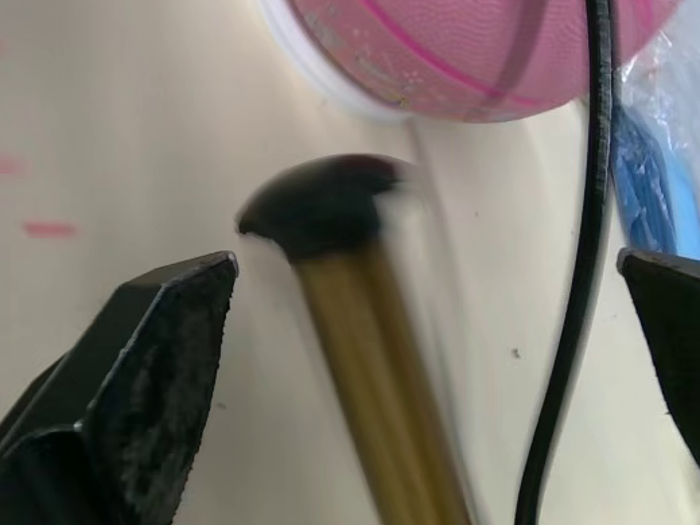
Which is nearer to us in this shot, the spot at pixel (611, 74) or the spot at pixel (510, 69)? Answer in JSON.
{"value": "spot at pixel (611, 74)"}
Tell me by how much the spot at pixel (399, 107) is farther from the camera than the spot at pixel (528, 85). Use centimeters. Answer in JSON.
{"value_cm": 3.6}
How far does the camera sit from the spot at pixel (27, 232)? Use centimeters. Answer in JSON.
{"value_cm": 12.5}
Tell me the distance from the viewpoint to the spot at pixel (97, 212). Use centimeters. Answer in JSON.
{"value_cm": 13.8}
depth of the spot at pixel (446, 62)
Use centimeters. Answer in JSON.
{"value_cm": 18.7}
